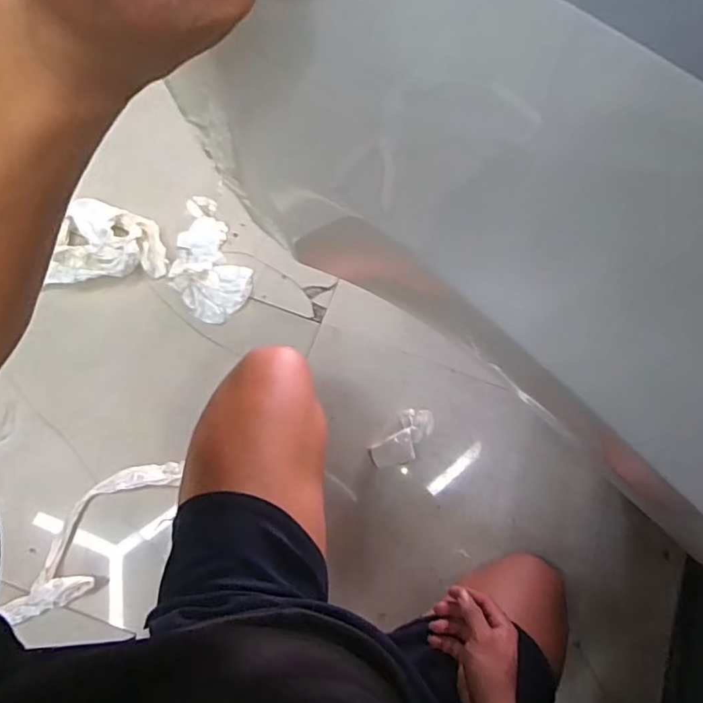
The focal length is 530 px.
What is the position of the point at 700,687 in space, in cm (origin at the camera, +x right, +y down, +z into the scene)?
(34.5, 33.3, 52.0)

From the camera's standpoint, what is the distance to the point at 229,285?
1.031 meters

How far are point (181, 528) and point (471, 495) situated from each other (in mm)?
520

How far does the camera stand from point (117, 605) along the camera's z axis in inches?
33.49

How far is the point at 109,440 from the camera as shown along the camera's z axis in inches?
36.80

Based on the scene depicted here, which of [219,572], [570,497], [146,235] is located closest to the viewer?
[219,572]

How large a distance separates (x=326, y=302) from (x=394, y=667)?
661 mm

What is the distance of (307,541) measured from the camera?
62.9cm

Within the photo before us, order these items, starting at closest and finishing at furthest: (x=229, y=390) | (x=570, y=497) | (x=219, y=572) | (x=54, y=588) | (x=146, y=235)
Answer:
(x=219, y=572), (x=229, y=390), (x=54, y=588), (x=570, y=497), (x=146, y=235)

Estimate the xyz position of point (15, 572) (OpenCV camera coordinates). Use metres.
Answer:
(-0.537, 0.353, 0.836)

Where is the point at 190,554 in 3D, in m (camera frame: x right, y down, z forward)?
(-0.180, 0.229, 0.591)

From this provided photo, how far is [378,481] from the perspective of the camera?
0.929m

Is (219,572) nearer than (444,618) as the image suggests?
Yes

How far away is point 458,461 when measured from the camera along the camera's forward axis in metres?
0.947

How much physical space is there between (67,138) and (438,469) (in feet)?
2.713

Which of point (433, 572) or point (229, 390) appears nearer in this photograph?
point (229, 390)

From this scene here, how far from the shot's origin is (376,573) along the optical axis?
2.908 ft

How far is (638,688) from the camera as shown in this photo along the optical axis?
817 millimetres

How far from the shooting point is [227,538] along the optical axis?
59.1 cm

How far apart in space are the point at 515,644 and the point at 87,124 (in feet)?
2.013

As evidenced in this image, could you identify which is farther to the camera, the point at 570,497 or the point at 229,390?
the point at 570,497

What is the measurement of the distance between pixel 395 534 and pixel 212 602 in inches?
16.55

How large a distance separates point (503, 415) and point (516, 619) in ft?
1.183
